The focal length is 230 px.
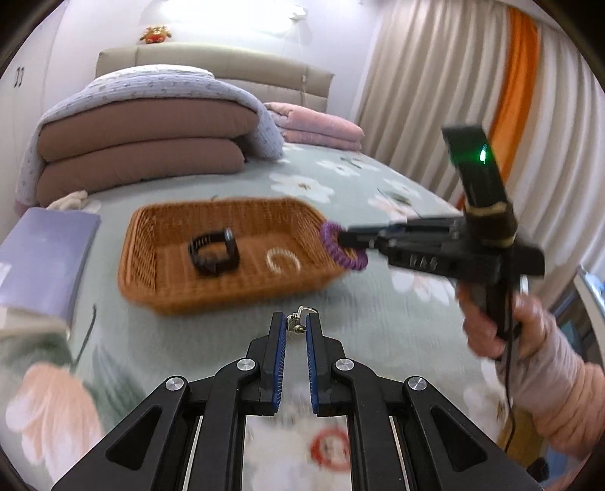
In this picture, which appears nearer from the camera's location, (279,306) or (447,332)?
(279,306)

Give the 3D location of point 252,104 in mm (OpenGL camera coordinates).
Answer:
(-130, 438, -550)

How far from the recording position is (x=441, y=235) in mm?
143

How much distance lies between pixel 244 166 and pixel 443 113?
167.6cm

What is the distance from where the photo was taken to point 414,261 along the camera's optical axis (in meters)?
0.141

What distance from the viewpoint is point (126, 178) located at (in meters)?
0.429

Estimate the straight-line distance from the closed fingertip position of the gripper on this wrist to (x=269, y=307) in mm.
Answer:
155

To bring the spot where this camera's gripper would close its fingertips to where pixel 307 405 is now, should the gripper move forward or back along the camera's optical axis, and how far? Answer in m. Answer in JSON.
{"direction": "forward", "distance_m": 0.063}

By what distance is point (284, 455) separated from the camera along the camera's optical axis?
14.8 cm

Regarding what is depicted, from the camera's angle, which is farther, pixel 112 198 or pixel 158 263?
pixel 112 198

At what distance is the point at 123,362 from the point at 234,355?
0.122 metres

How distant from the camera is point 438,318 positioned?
12.97 inches

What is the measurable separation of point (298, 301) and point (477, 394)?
1.004 feet

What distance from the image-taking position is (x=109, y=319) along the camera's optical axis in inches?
7.80

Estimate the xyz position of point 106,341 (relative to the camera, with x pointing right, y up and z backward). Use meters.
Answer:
(-0.207, -0.090, -0.178)

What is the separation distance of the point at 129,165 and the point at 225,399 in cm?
58.3

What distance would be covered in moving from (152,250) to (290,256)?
201mm

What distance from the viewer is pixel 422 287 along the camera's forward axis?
38.7 centimetres

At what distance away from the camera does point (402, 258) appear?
0.146m

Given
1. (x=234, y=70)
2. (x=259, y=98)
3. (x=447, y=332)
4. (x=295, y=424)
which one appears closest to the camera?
(x=295, y=424)

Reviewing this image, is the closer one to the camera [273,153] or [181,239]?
[181,239]

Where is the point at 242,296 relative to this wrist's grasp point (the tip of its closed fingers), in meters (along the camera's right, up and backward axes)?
(-0.060, -0.006, -0.114)

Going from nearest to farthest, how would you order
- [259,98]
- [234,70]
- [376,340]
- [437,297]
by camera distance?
1. [376,340]
2. [437,297]
3. [234,70]
4. [259,98]

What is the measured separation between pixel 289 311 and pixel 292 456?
0.562 feet

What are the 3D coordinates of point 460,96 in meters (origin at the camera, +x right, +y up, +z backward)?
(1.212, 1.216, -1.100)

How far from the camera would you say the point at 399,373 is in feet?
0.784

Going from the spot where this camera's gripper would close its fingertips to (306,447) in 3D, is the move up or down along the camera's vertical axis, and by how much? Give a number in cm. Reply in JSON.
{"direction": "down", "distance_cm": 13.4}
